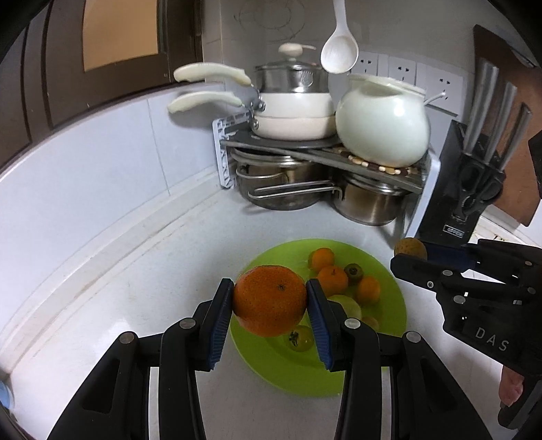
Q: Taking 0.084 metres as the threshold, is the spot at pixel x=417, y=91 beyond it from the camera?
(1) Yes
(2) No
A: 1
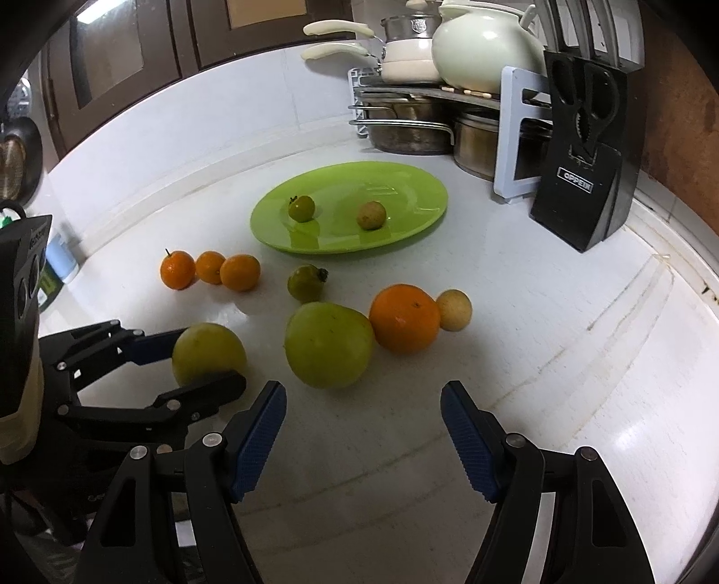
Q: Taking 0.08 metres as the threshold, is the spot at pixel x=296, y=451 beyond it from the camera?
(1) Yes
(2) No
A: 1
